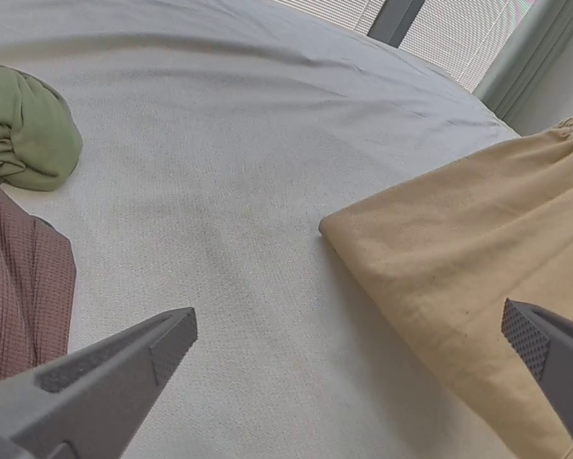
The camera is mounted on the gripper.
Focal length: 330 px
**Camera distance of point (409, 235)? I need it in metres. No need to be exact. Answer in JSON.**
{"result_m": 0.24}

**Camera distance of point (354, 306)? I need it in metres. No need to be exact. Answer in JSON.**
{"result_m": 0.27}

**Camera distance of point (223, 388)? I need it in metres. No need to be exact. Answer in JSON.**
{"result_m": 0.20}

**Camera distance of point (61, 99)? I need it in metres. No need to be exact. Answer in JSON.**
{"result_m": 0.24}

